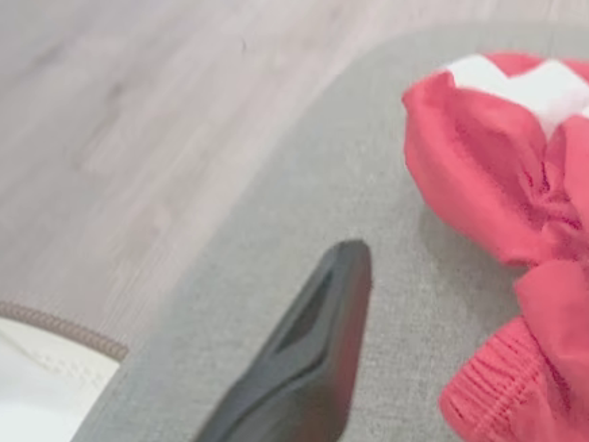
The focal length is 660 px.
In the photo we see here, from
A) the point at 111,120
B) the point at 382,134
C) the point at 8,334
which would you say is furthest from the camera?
the point at 111,120

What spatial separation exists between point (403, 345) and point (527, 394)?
0.066 m

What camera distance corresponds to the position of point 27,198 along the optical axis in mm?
926

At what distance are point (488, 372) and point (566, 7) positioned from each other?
981mm

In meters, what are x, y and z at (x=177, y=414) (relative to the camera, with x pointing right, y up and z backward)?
(-0.036, -0.064, -0.240)

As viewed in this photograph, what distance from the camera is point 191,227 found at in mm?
827

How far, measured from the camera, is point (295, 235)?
0.934ft

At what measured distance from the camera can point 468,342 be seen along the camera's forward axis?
0.216m

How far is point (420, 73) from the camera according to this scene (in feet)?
1.153

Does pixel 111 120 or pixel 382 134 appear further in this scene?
pixel 111 120

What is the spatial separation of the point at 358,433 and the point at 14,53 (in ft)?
3.676

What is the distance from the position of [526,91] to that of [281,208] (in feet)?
0.412

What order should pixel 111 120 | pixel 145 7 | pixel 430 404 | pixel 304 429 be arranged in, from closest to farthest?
1. pixel 304 429
2. pixel 430 404
3. pixel 111 120
4. pixel 145 7

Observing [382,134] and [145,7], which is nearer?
[382,134]

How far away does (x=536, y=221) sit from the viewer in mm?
193

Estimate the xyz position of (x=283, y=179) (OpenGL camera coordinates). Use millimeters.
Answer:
(-4, 19, -318)

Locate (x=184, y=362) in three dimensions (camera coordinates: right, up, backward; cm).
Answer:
(-3.7, -5.0, -25.6)

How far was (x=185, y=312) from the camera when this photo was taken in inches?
10.80

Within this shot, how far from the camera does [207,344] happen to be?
10.15 inches

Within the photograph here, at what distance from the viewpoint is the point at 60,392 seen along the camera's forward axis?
1.916 ft

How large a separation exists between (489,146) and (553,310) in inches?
2.57

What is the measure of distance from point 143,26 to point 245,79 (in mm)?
254

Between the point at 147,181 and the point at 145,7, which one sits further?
the point at 145,7
